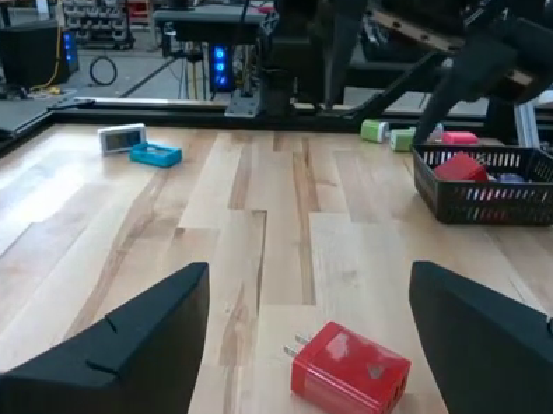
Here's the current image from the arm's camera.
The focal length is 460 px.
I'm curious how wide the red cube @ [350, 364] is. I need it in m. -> 0.057
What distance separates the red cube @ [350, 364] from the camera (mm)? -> 254
